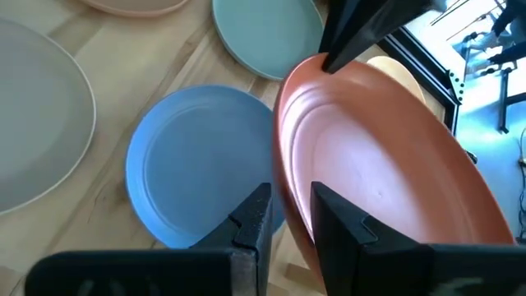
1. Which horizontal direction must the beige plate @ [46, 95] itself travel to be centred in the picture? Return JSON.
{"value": "right"}
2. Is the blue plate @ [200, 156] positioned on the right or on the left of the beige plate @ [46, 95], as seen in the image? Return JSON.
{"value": "right"}
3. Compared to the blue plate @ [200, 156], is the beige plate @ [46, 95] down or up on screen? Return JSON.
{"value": "up"}
